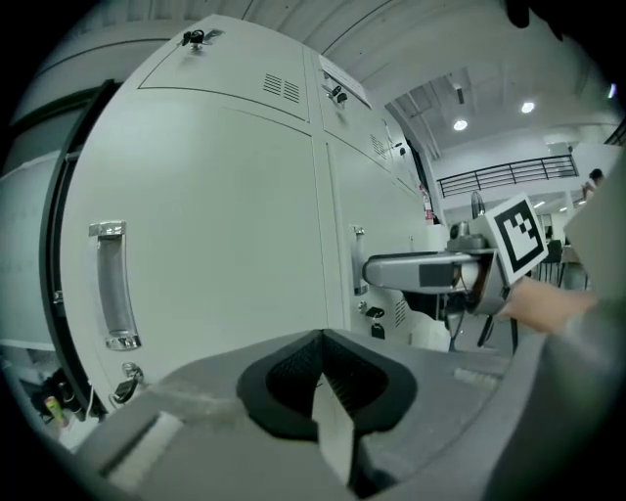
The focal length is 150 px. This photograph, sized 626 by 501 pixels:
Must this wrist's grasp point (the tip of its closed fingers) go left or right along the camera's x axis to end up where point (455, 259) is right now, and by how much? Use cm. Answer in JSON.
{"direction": "right", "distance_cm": 11.5}

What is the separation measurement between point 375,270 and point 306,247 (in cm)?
8.1

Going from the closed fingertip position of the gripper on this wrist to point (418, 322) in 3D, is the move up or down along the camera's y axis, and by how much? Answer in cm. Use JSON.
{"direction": "down", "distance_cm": 18.4}

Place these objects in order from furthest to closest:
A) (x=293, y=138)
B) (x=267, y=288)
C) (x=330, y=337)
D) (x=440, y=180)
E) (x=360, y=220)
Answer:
(x=440, y=180), (x=360, y=220), (x=293, y=138), (x=267, y=288), (x=330, y=337)

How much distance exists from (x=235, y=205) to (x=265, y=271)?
0.231 feet

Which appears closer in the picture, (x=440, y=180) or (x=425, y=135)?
(x=425, y=135)

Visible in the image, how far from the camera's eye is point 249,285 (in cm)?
13.1

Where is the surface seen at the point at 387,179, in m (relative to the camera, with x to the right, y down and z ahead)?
(0.183, -0.194, 0.339)

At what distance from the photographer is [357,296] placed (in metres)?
0.222

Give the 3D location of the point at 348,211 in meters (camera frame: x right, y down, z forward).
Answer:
(0.050, -0.067, 0.225)

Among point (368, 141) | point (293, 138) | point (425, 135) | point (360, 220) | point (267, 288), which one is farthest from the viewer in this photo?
point (425, 135)

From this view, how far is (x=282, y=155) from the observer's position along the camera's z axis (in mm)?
161

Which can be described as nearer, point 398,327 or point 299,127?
point 299,127

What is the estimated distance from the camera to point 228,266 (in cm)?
12.0

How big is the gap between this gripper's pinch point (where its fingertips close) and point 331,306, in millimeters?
81

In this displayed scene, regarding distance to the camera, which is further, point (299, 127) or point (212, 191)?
point (299, 127)

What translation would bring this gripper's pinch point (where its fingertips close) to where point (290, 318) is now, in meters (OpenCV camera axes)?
(-0.038, 0.017, 0.042)

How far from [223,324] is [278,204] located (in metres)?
0.132

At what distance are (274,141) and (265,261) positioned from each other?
0.489ft

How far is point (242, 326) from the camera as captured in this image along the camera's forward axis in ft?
0.399

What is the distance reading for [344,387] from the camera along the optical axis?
76 millimetres

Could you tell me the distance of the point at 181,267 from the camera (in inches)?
3.78

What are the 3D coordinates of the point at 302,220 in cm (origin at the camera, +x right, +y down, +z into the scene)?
(-1.7, -4.0, 17.2)

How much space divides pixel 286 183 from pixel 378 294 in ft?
0.786

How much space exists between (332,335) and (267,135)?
223 millimetres

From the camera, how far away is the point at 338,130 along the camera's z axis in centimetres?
23.6

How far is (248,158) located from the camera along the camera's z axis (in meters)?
0.136
